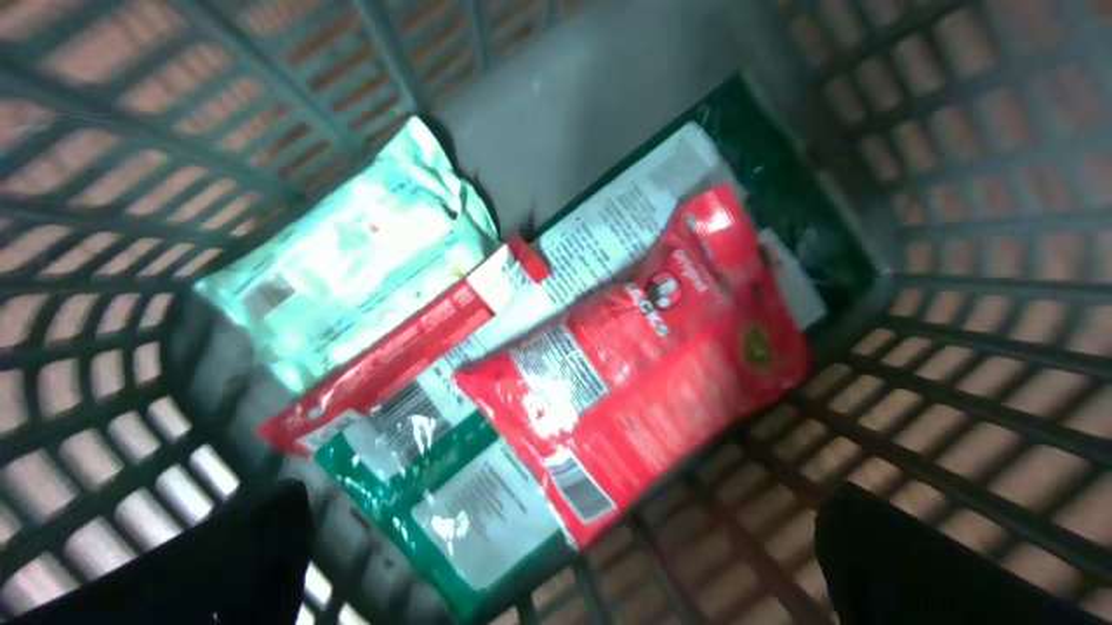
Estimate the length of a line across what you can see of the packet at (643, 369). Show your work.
True span ≈ 15.7 cm
Endpoints: (522, 459), (772, 274)
Span in pixels = √((772 − 522)² + (459 − 274)²) = 311 px
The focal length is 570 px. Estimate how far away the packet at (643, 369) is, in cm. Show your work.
Distance from the camera = focal length × true span / span in pixels = 570 × 15.7 / 311 = 28.8 cm
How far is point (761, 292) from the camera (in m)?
0.288
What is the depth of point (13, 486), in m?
0.184
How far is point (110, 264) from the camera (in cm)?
19.9
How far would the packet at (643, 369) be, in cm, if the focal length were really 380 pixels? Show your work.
Distance from the camera = focal length × true span / span in pixels = 380 × 15.7 / 311 = 19.2 cm
